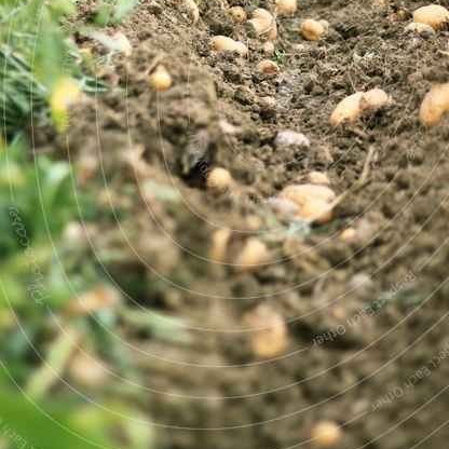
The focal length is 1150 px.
Estimate how far from the lens the yellow potato @ (267, 331) is. Give it in m. About 1.24 metres
What distance separates the potato @ (358, 106) from the camera (m)? About 1.70 metres
Quick one: depth of point (271, 315) (m)? About 1.26 metres
Of the two, point (113, 53) and point (120, 419), which is closest to the camera? Point (120, 419)
